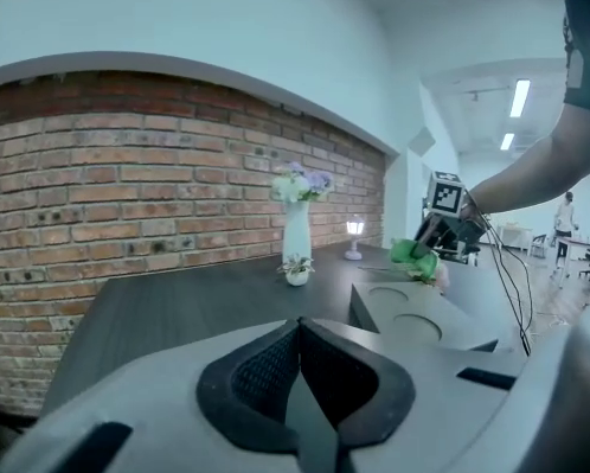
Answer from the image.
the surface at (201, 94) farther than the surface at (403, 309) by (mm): 219
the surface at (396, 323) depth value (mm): 245
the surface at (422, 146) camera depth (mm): 1218
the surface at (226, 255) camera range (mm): 659
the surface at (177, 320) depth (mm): 298
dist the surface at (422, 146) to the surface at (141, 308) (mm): 1904
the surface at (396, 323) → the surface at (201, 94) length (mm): 853
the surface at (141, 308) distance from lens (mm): 311
